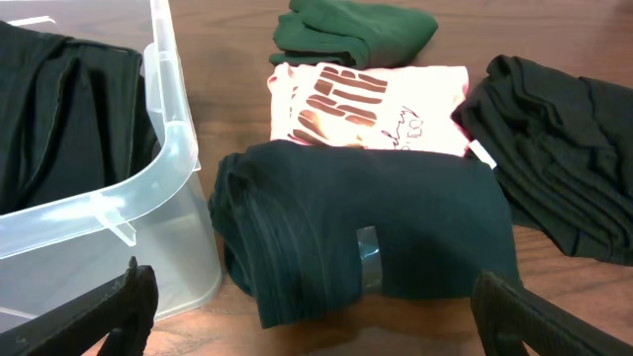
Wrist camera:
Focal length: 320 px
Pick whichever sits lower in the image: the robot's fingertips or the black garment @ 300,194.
the robot's fingertips
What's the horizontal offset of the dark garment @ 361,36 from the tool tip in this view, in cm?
right 4.4 centimeters
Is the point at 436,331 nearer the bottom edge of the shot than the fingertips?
yes
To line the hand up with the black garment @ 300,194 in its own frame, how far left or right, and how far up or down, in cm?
left 1.0 centimeters / down 2.9 centimeters
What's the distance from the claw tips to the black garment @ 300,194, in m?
around 0.123 meters
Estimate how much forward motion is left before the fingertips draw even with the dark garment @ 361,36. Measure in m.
around 0.266 meters
